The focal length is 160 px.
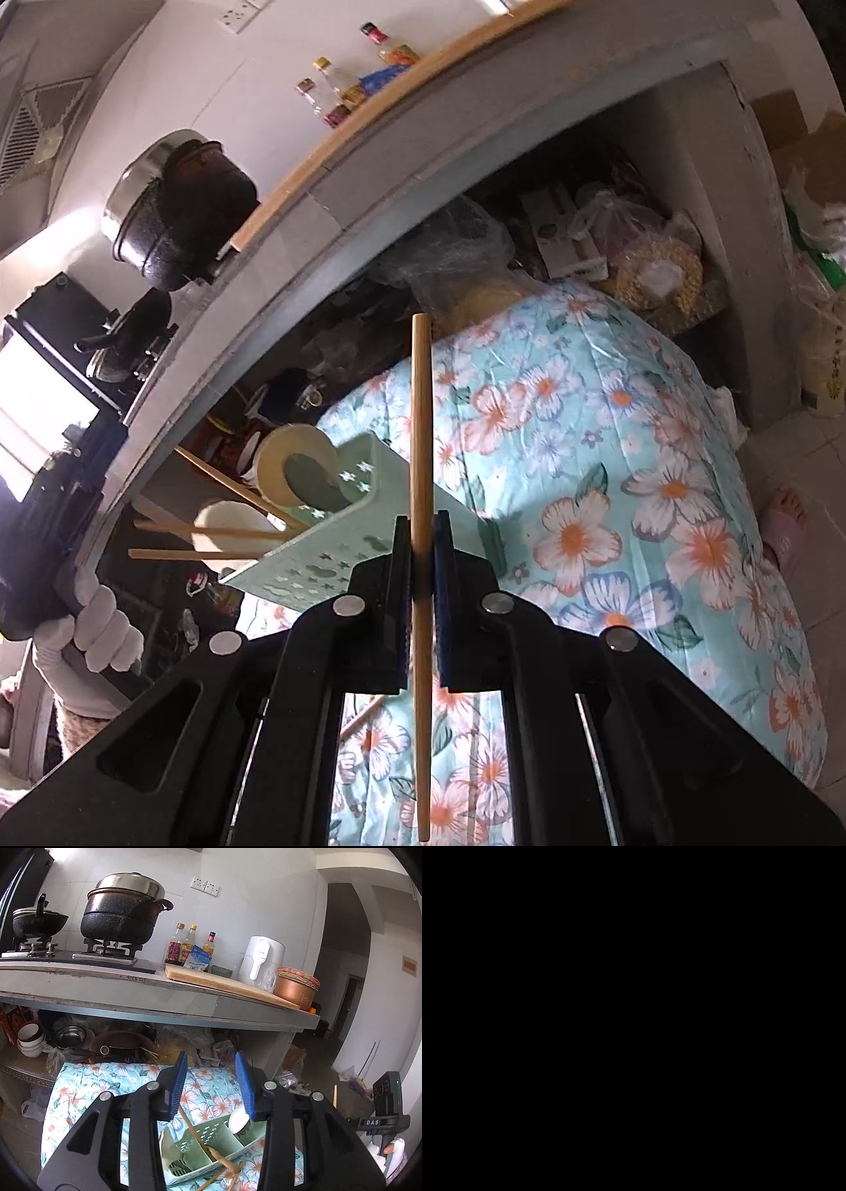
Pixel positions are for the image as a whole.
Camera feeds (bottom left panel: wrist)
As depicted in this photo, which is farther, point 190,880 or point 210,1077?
point 190,880

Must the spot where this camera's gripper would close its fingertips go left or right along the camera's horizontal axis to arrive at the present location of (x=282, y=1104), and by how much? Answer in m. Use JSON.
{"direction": "right", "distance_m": 0.035}

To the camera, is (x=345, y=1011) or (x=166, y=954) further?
(x=345, y=1011)

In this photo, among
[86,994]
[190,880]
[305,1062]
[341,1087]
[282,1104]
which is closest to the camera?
[282,1104]

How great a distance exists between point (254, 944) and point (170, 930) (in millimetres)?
469

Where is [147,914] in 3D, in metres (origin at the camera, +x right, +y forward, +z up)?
(-0.196, 0.395, 0.307)

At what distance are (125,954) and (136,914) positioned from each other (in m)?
0.197

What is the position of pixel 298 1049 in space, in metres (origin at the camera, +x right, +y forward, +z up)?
(0.693, 1.145, -0.268)

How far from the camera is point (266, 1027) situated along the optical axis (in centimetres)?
55.3

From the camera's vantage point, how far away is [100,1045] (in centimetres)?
51.8

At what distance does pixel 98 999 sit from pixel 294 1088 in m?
1.659

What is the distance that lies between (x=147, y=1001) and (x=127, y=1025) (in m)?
0.480

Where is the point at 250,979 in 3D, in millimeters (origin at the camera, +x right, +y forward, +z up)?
(199, 816, 190)

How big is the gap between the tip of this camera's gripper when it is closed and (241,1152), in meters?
0.177

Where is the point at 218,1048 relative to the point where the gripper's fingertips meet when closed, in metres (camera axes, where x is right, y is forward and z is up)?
(0.034, 0.664, -0.127)

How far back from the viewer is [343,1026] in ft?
11.544

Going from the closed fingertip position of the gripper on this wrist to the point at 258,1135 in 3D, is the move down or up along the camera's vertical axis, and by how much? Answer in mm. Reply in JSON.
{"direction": "down", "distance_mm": 173}

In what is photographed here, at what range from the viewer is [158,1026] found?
598mm

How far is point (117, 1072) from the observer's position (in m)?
0.354

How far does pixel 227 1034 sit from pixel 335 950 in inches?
192.54

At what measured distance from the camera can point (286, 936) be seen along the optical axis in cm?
111.1

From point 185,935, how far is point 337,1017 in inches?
185.74

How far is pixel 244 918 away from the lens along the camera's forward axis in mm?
912

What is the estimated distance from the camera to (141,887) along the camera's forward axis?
0.320 m

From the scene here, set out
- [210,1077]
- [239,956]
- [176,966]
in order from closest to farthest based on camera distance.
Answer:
[210,1077]
[176,966]
[239,956]

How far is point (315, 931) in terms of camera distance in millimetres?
1240

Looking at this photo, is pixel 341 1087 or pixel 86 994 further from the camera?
pixel 341 1087
